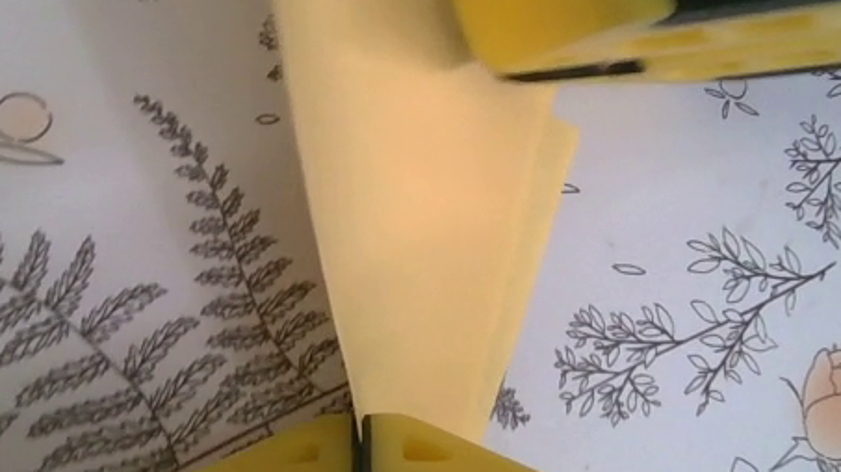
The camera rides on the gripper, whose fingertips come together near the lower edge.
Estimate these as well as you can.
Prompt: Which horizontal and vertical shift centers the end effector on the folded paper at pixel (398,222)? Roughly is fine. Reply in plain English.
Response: You'd go 0.01 meters right and 0.02 meters up.

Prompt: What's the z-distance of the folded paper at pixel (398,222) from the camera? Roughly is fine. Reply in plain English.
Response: About 0.11 meters.

